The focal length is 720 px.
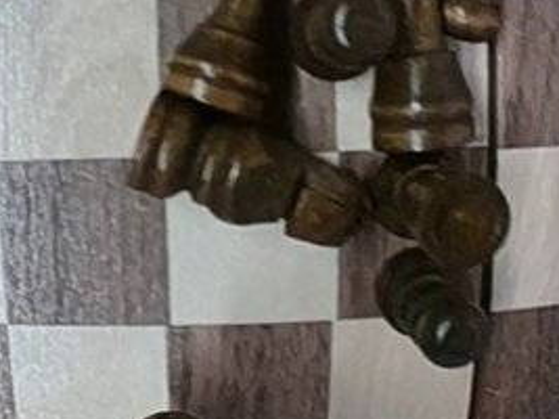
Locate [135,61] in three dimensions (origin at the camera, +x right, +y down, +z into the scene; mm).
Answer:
(-24, -25, 118)

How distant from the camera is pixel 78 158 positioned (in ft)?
0.393

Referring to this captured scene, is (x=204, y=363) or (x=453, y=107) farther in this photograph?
(x=204, y=363)

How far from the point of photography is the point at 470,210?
9.6cm

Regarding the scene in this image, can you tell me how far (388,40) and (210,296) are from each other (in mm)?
57

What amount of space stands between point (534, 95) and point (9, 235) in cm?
9.8

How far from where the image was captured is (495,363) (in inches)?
5.33

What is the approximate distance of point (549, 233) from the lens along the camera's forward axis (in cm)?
13.1

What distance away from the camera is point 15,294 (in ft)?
0.406

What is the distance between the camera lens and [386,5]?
9.4cm

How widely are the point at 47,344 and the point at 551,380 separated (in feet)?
0.325

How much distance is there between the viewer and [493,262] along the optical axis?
0.131m

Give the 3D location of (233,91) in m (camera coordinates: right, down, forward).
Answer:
(-0.007, -0.017, 0.104)

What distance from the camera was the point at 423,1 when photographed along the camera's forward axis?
10.6 centimetres

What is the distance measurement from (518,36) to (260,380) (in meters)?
0.078

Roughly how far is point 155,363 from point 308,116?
2.06 inches

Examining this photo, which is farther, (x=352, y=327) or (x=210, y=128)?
(x=352, y=327)

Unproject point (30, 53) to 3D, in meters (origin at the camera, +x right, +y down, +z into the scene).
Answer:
(-0.042, -0.027, 0.116)

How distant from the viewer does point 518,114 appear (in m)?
0.126

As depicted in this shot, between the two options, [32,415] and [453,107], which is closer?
[453,107]

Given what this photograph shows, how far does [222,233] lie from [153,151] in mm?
25
